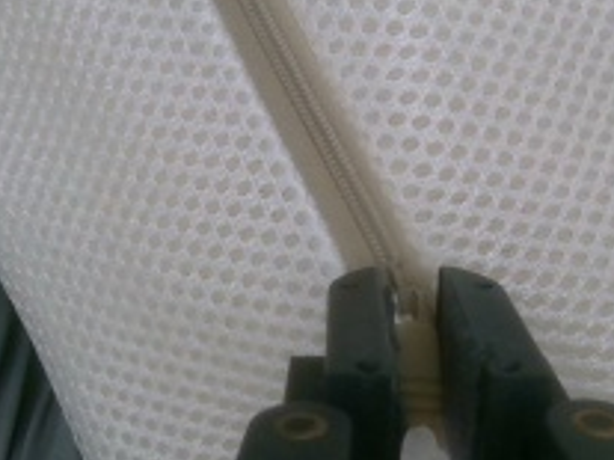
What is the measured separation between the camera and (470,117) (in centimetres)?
11.4

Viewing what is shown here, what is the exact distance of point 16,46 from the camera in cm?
14.4

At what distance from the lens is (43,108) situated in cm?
13.9

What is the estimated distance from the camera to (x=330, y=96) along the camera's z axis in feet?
0.393

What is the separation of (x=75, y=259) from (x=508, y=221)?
0.083 m

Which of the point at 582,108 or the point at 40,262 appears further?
the point at 40,262

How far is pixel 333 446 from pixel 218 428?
54 mm

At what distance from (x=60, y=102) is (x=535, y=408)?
0.109 m

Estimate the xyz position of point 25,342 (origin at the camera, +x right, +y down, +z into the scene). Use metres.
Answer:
(-0.103, 0.042, 0.241)

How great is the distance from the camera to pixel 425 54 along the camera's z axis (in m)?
0.116

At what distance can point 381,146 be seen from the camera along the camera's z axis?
0.375ft

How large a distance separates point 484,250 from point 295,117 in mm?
41

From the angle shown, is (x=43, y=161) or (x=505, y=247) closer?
(x=505, y=247)

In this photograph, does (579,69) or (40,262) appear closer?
(579,69)

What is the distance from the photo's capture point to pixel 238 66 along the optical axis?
0.397 feet

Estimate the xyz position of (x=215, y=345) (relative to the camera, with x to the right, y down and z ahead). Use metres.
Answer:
(-0.016, 0.020, 0.112)

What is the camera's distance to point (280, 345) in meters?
0.107

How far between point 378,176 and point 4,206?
85 mm

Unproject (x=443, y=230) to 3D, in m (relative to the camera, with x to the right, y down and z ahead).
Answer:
(0.024, 0.000, 0.112)

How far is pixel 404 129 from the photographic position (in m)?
0.114

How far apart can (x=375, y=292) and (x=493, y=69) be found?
0.050 m
